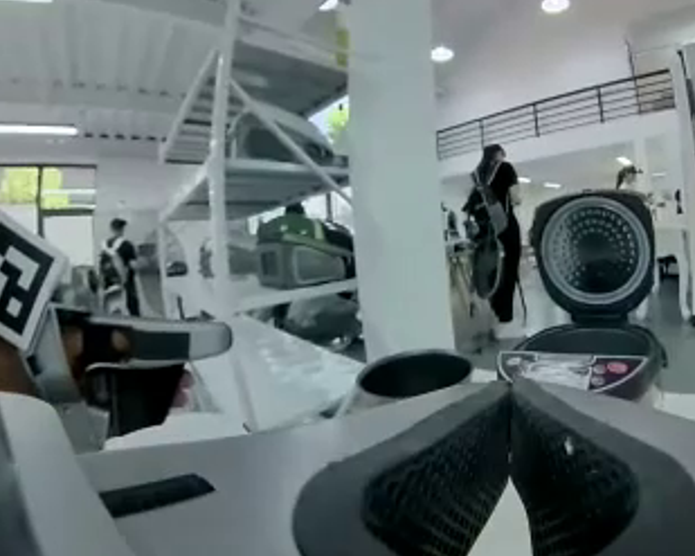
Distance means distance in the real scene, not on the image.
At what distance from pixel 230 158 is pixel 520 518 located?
3.747 ft

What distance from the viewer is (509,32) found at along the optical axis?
510.4 centimetres

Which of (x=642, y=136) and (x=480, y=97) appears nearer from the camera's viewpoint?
(x=642, y=136)

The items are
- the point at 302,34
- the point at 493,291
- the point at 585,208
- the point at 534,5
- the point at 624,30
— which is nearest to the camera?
the point at 585,208

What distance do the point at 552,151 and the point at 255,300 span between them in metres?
5.985

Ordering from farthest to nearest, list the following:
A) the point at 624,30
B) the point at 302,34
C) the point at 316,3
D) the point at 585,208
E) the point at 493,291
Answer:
the point at 624,30
the point at 493,291
the point at 316,3
the point at 302,34
the point at 585,208

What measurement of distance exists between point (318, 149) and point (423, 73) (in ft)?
1.623

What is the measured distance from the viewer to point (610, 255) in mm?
523

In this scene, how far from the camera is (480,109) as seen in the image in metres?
6.162

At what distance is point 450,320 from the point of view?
124.8 cm

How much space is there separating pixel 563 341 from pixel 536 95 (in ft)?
21.408

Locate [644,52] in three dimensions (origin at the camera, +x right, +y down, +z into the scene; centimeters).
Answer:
(458.5, -381.1, 330.3)

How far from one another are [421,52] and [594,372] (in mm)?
1224

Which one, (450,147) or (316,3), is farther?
(450,147)

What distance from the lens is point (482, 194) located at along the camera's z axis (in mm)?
2316

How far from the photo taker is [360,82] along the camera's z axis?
1.125 meters

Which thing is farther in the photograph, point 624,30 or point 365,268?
point 624,30

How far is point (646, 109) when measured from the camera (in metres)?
3.516

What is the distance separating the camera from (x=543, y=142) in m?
5.175

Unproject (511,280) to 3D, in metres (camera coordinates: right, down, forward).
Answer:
(1.198, 0.046, 2.352)

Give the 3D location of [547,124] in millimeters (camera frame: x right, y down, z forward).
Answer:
(3496, -2847, 5045)

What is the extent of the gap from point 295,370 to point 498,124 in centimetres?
628.5

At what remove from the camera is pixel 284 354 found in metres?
1.959
